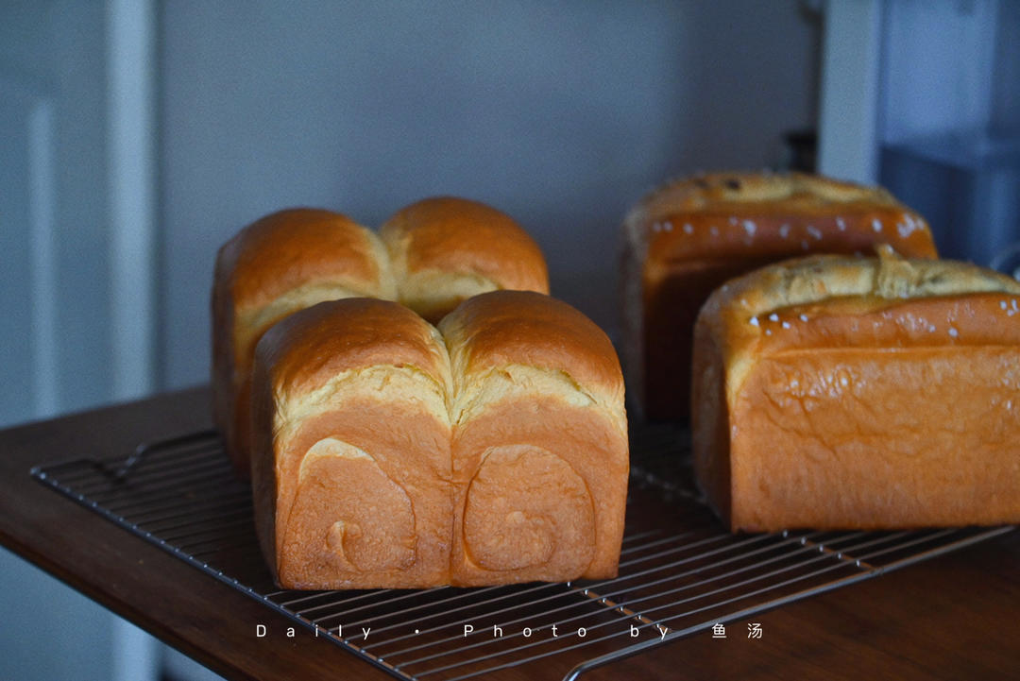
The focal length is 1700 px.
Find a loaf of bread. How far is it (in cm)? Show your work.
Position in the image: (438, 445)
Edge pixels: (255, 448), (625, 441)
Size in the image = √((625 − 255)² + (448 − 441)²) = 370 px
Physical size ≈ 18.5 cm
Distance from the camera = focal length × physical size ÷ size in the image = 1700 × 18.5 ÷ 370 = 85.0 cm
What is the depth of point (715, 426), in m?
0.958
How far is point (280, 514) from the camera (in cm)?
83.8
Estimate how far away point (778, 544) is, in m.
0.922
